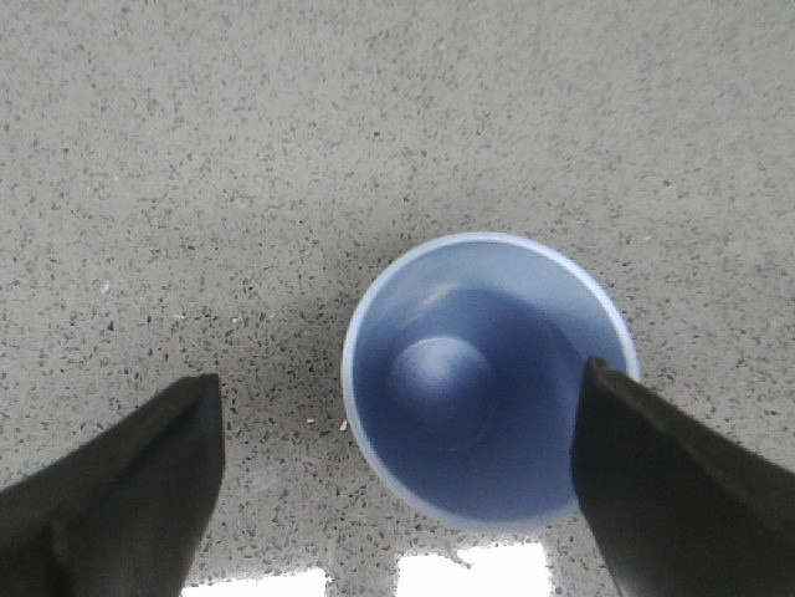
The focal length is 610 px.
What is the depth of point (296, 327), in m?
0.267
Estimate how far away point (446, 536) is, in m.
0.249
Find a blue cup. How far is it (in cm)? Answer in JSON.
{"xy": [470, 341], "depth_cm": 26.7}
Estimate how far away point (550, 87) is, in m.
0.305
